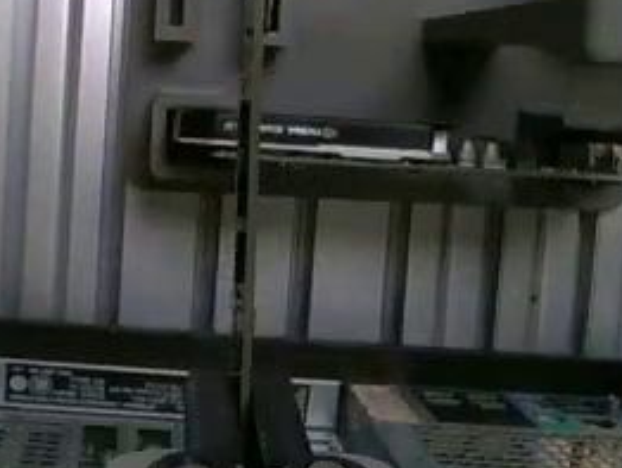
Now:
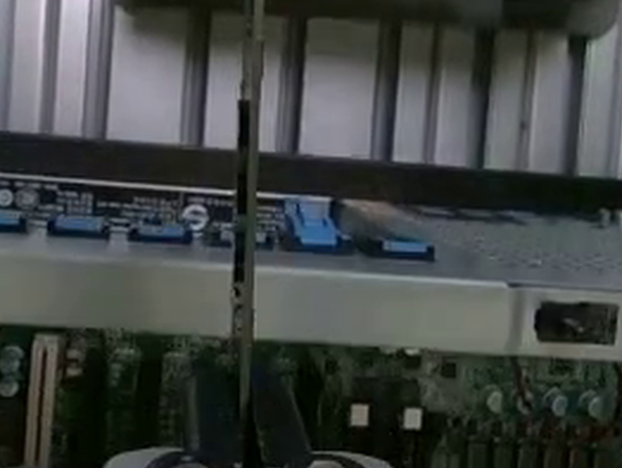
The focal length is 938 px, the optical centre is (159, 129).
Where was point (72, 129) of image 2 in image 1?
[84, 306]
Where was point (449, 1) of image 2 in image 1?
[459, 184]
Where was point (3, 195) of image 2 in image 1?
[17, 381]
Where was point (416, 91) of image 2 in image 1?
[427, 264]
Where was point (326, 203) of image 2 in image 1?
[335, 388]
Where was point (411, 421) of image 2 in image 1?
out of view
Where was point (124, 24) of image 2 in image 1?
[136, 204]
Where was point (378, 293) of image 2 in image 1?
out of view
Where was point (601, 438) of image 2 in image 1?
out of view
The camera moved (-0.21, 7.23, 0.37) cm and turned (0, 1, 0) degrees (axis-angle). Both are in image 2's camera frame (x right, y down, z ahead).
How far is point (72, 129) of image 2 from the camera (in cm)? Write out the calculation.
Same point in image 1: (84, 306)
Lens distortion: small
Corrected for the turn = (84, 306) rotated by (0, -1, 0) degrees = (67, 306)
Shift in y = 306 - 129 = 177 px
Pixels from centre = 306 - 129 = 177 px
Depth = (focal length * move down - pixels from centre * move ahead) / shift = (938 * 7.23 - 177 * 0.37) / 177 = (6781.74 - 65.49) / 177 = 6716.25 / 177 = 37.9 cm
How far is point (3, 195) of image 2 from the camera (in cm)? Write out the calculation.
Same point in image 1: (17, 381)
Lens distortion: small
Corrected for the turn = (17, 381) rotated by (0, -1, 0) degrees = (0, 382)
Shift in y = 382 - 195 = 187 px
Pixels from centre = 382 - 129 = 253 px
Depth = (focal length * move down - pixels from centre * move ahead) / shift = (938 * 7.23 - 253 * 0.37) / 187 = (6781.74 - 93.61) / 187 = 6688.13 / 187 = 35.8 cm
